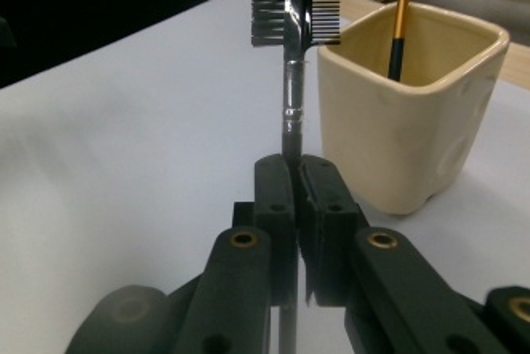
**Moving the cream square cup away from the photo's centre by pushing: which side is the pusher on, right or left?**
left

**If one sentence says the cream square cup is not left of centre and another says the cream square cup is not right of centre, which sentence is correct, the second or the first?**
the first

